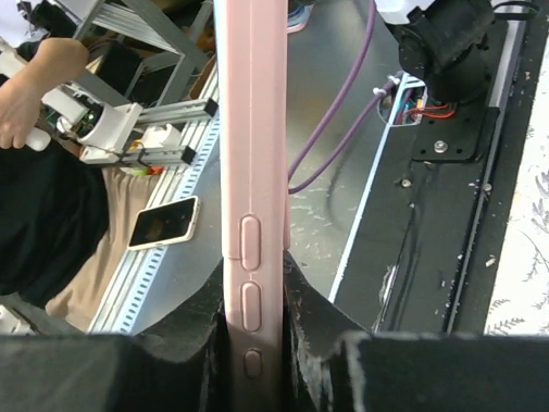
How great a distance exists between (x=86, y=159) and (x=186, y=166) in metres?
0.361

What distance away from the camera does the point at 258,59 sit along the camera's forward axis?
7.3 cm

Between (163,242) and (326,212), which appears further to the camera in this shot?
(163,242)

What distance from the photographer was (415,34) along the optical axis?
1.307ft

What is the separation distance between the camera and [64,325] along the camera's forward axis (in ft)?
2.947

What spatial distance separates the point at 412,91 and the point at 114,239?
73.6 cm

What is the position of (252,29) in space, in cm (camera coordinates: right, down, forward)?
(-0.4, -3.0, 7.1)

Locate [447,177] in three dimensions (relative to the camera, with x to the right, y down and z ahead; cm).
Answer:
(18.7, -3.1, 46.5)

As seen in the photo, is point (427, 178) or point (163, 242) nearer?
point (427, 178)

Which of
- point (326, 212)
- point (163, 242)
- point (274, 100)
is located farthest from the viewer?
point (163, 242)

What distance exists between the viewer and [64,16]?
2014 millimetres

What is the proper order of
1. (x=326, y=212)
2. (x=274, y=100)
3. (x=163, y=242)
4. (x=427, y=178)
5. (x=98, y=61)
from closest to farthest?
(x=274, y=100) < (x=427, y=178) < (x=326, y=212) < (x=163, y=242) < (x=98, y=61)

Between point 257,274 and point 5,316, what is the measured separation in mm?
983

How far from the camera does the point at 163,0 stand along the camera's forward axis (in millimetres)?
2773

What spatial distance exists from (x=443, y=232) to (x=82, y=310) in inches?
31.12

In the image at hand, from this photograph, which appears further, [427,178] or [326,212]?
[326,212]

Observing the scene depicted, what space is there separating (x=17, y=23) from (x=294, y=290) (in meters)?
3.130

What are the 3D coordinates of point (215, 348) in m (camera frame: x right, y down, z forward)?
(-0.009, 0.022, 0.067)

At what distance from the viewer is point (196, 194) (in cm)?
73.4

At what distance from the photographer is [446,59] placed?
0.406 metres

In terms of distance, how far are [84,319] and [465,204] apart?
0.806 metres

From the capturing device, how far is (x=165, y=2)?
9.130 ft

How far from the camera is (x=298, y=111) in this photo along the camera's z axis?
67.0 centimetres
